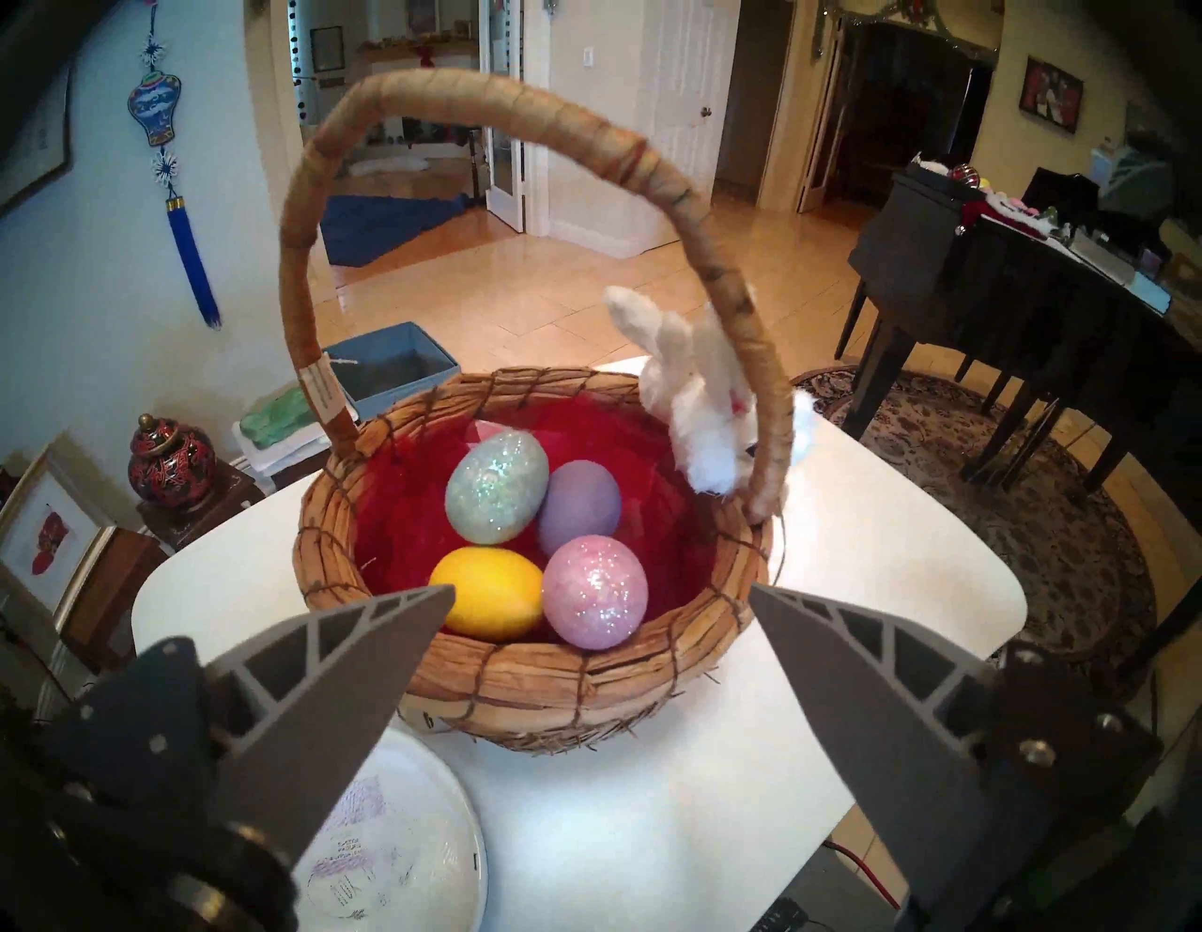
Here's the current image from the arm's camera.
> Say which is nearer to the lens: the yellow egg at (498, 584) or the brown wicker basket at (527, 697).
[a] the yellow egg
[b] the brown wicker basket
b
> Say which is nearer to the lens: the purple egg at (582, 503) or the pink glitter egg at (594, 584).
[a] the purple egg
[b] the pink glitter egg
b
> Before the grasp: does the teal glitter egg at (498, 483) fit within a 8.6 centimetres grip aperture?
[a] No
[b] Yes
b
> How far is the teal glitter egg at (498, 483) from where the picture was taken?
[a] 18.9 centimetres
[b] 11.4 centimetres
a
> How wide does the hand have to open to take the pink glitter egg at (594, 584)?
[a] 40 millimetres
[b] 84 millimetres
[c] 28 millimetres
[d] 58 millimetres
a
